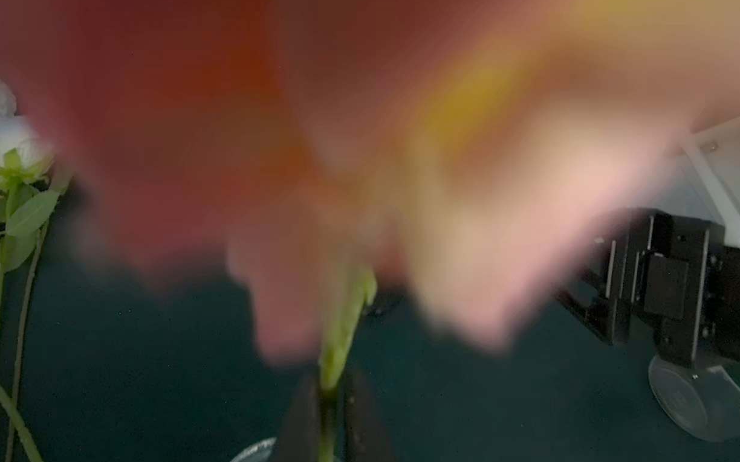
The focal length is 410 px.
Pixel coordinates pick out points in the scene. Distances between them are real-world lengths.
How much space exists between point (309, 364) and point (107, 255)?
0.726 feet

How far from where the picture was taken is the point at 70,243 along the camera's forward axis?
1.244 feet

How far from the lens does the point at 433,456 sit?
1.284 ft

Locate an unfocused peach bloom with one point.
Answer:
(197, 38)

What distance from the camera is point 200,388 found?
355mm

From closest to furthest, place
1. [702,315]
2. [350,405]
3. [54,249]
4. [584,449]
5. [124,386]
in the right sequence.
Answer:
[350,405] < [702,315] < [124,386] < [54,249] < [584,449]

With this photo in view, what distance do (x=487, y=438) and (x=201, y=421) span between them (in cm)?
25.7

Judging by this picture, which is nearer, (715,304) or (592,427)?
(715,304)

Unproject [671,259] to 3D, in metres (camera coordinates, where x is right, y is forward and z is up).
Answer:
(0.143, 0.213, -0.011)

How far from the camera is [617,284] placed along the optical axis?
0.226 metres

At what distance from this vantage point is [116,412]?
325 millimetres

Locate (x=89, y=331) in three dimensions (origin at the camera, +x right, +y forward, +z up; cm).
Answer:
(-24.6, 34.7, -8.1)

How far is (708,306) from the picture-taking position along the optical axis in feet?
0.698

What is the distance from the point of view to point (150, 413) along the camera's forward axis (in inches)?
13.09

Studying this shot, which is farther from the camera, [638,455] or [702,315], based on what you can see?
[638,455]

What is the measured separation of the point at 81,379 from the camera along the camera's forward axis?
0.327 metres

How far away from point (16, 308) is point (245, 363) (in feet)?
0.661

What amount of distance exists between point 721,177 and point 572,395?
1.000 ft
